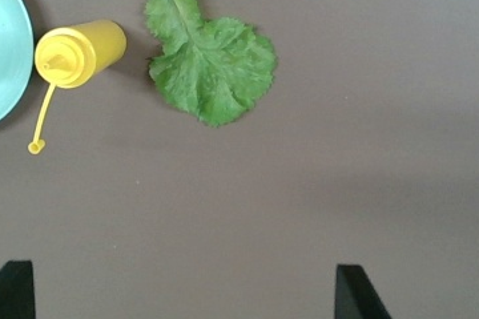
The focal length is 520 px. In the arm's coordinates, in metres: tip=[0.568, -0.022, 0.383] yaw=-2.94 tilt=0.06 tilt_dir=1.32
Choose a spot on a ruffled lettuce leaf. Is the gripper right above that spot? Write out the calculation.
Ruffled lettuce leaf: pixel (210, 57)
Where the gripper would land: (218, 85)
Offset right in the image ≈ -0.007 m
Offset up in the image ≈ 0.028 m
Image right, in the arm's axes = (cos(yaw), sin(yaw)) = (cos(-2.94), sin(-2.94)) = (-0.980, -0.200)
Image up, in the arm's axes = (-sin(yaw), cos(yaw)) = (0.200, -0.980)
Move = offset right * image right + offset up * image up = -0.007 * (-0.980, -0.200) + 0.028 * (0.200, -0.980) = (0.012, -0.026) m
Goal = tip + move = (0.568, -0.022) + (0.012, -0.026) = (0.580, -0.048) m
Length of the move = sqrt(0.012^2 + (-0.026)^2) = 0.029 m
Lined up (within 0.02 m)? 0.029 >= 0.02, so no
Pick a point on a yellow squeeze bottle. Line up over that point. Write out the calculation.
Yellow squeeze bottle: pixel (80, 52)
Where the gripper would land: (218, 85)
Offset right in the image ≈ -0.100 m
Offset up in the image ≈ 0.049 m
Image right, in the arm's axes = (cos(yaw), sin(yaw)) = (cos(-2.94), sin(-2.94)) = (-0.980, -0.200)
Image up, in the arm's axes = (-sin(yaw), cos(yaw)) = (0.200, -0.980)
Move = offset right * image right + offset up * image up = -0.100 * (-0.980, -0.200) + 0.049 * (0.200, -0.980) = (0.108, -0.028) m
Goal = tip + move = (0.568, -0.022) + (0.108, -0.028) = (0.676, -0.050) m
Length of the move = sqrt(0.108^2 + (-0.028)^2) = 0.112 m
Already lined up (within 0.02 m)? 0.112 >= 0.02, so no
